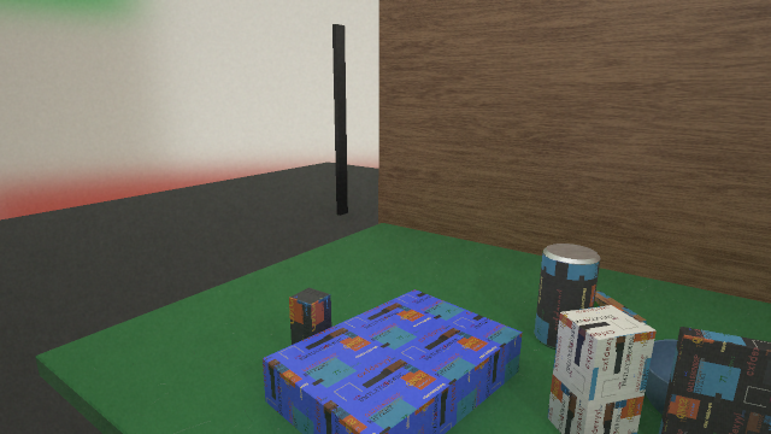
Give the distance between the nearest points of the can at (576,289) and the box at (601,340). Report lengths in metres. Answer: 0.100
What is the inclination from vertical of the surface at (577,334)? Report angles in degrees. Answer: 1
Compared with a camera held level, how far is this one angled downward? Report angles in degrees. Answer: 16
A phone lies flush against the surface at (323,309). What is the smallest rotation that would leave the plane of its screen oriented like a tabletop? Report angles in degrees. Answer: 90
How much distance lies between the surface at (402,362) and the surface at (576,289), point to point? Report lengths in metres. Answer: 0.233
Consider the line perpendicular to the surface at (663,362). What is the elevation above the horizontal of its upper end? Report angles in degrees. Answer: 17
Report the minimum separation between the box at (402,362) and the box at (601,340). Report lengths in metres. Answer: 0.058
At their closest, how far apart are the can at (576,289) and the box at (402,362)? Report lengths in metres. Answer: 0.071
